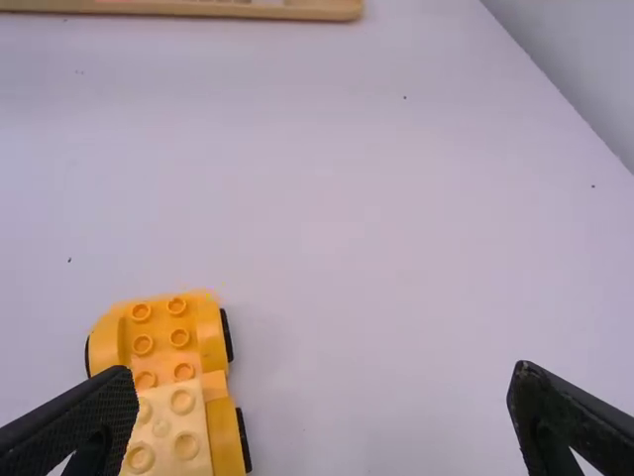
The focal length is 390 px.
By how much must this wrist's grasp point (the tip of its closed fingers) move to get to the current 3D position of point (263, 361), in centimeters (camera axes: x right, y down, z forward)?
(-2.9, 2.6, 10.5)

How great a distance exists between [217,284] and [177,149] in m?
0.109

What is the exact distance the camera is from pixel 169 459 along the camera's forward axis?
0.451ft

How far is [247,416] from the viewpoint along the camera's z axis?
184 mm

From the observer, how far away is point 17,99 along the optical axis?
0.889 feet

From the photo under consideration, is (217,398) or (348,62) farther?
(348,62)

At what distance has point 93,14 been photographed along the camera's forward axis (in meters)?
0.338

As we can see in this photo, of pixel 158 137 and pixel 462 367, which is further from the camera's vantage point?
pixel 158 137

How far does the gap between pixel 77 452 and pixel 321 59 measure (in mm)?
349

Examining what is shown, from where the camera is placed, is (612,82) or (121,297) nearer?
(121,297)

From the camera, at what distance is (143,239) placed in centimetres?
22.6

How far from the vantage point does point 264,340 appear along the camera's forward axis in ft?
0.674

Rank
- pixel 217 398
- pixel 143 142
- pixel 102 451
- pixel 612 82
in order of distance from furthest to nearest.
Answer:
1. pixel 612 82
2. pixel 143 142
3. pixel 217 398
4. pixel 102 451

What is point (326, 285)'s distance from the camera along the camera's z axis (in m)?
0.230

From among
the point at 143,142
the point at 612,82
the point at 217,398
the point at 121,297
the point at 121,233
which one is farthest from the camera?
the point at 612,82

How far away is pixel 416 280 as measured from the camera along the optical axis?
0.241 meters

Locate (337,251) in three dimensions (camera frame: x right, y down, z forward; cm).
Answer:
(1.2, 0.5, 24.3)

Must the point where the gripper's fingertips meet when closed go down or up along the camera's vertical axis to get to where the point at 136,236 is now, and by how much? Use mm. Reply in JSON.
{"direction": "up", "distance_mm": 38}

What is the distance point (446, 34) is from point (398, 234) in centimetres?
28.8

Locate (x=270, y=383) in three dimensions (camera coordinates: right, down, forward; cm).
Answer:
(-2.4, 7.0, 19.4)

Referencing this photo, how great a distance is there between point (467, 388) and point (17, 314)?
0.236m

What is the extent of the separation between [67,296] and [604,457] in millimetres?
226

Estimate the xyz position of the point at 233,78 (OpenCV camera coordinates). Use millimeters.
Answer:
(-70, -135, 320)

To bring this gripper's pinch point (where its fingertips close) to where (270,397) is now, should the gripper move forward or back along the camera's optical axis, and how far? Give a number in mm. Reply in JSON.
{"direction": "forward", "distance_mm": 96}

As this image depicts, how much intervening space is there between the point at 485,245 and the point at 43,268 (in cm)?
27.0

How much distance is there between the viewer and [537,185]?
1.012 feet

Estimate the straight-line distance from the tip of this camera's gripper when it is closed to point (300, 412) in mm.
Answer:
106
